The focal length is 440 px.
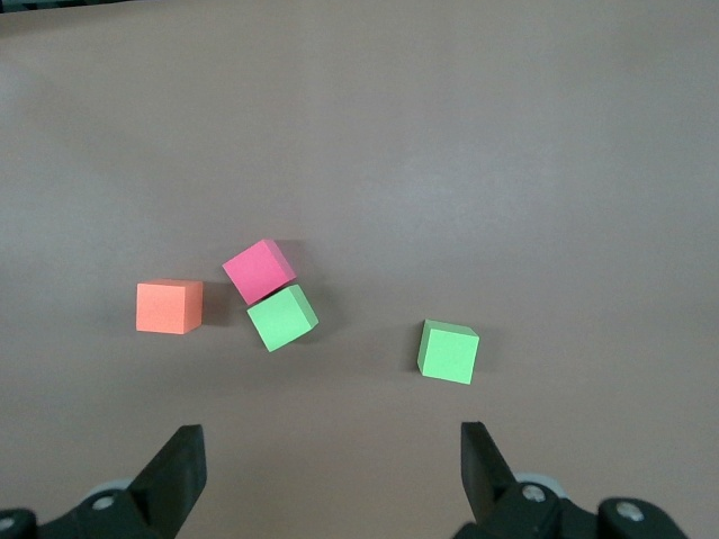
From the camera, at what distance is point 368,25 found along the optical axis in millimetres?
554

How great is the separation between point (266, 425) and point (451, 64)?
0.54 meters

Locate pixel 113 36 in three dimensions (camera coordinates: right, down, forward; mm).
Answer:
(-321, -304, 566)

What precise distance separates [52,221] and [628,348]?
79.3 cm

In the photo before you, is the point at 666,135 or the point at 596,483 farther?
the point at 596,483

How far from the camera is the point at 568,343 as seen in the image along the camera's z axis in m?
0.58

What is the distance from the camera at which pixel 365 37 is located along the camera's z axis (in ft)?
1.82

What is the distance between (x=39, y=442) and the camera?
61.0 centimetres

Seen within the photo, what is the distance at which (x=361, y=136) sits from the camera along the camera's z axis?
56.5 centimetres

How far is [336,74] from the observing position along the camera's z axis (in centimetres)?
56.0

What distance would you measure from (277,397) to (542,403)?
0.36 m

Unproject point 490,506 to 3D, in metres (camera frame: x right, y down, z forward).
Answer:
(0.035, 0.063, 0.115)

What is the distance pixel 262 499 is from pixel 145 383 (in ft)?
0.75

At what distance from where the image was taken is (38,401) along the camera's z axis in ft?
1.99

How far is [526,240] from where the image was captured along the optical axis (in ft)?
1.86

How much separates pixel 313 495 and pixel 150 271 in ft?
1.25

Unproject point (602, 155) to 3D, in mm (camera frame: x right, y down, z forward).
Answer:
(314, -147, 556)

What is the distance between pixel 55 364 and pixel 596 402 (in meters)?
0.74

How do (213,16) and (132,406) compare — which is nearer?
(213,16)

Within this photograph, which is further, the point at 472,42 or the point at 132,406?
the point at 132,406

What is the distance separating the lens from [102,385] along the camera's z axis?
1.974 ft
